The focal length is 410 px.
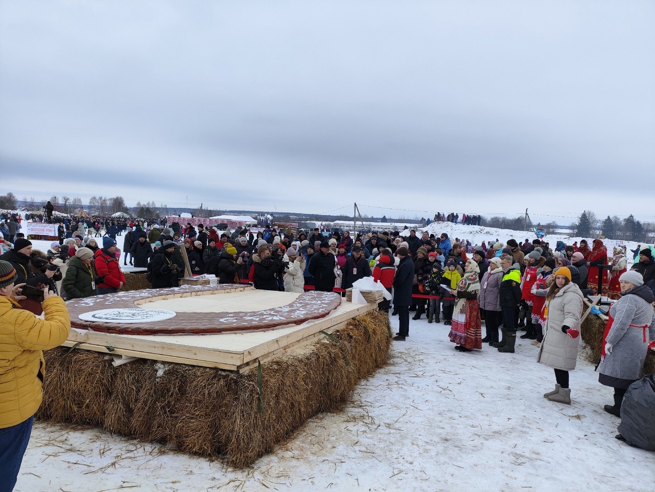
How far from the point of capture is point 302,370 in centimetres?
399

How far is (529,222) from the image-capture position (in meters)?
22.4

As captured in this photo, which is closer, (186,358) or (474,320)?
(186,358)

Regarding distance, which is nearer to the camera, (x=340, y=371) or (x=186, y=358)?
(x=186, y=358)

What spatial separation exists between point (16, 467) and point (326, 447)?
2.29 meters

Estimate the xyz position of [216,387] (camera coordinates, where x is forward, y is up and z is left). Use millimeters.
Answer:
(3365, -1161, 915)

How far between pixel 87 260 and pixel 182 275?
12.5 feet

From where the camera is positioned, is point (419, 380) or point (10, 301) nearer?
point (10, 301)

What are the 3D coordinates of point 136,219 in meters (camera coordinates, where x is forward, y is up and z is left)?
(57.78, 3.68, 26.90)

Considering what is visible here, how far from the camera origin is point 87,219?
1533 inches

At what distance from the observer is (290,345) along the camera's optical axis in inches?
164

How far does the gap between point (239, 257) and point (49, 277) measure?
14.1ft

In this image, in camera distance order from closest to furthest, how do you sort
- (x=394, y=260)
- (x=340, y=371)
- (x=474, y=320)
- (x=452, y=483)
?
1. (x=452, y=483)
2. (x=340, y=371)
3. (x=474, y=320)
4. (x=394, y=260)

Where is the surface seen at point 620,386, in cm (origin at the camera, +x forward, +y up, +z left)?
(448, -154, -320)

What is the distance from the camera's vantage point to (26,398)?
242cm

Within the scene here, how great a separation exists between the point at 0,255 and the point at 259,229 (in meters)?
21.9

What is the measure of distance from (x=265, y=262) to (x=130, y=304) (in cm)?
301

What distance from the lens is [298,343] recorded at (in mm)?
4332

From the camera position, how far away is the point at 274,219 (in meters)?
53.3

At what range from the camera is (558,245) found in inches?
627

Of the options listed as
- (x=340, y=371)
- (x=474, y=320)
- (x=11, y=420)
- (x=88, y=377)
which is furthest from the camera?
(x=474, y=320)

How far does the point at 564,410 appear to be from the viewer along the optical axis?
4820 mm

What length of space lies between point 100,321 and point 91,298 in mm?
1658
